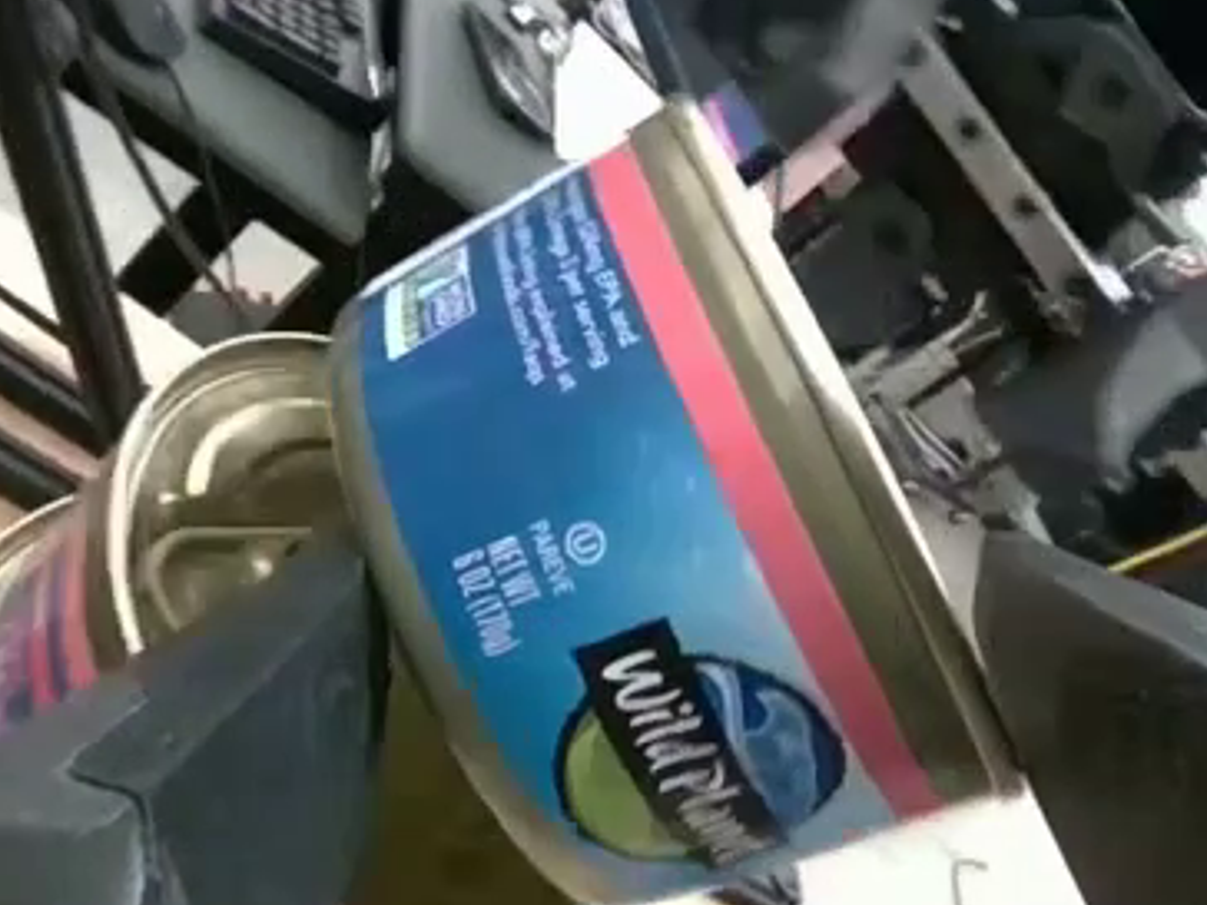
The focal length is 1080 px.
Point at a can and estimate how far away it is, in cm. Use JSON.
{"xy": [678, 628], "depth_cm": 9.1}
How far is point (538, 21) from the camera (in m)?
1.069
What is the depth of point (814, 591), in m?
0.090
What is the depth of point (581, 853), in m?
0.100
